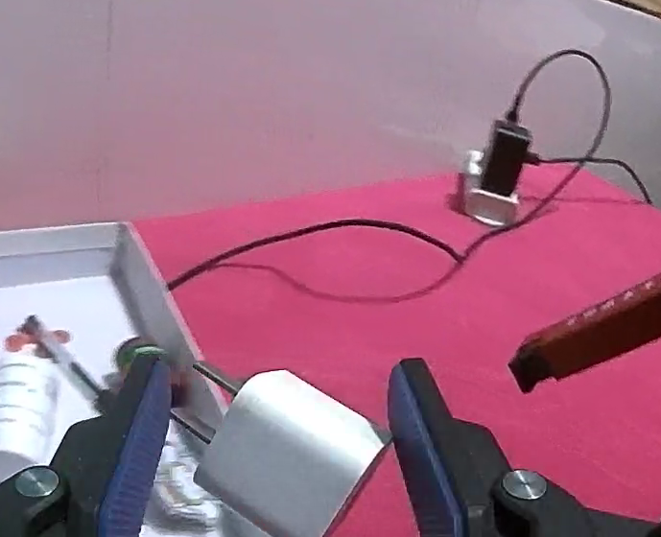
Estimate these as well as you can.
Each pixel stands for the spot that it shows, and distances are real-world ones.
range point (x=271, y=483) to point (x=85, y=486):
0.037 m.
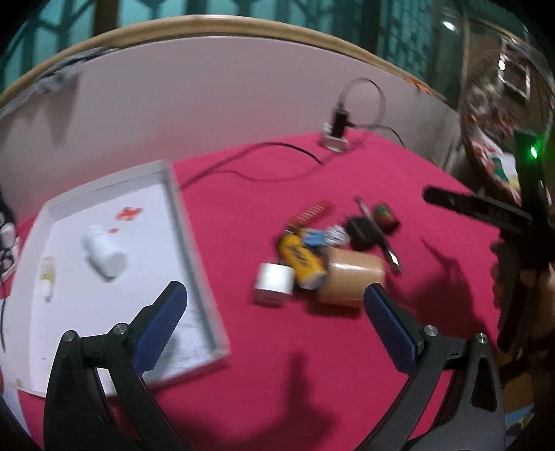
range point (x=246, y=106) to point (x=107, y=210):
0.332 m.
